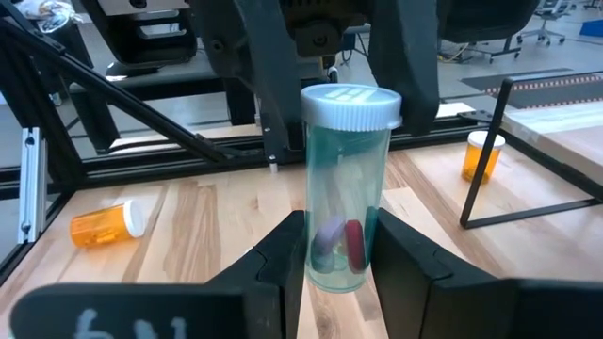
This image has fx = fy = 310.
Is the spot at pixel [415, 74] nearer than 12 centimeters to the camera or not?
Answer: Yes
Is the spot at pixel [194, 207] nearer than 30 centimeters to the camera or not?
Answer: No
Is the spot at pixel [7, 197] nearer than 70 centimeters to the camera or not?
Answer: Yes
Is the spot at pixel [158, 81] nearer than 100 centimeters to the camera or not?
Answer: Yes
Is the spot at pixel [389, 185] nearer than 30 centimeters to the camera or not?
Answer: No
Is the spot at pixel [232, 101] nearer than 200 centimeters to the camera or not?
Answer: Yes
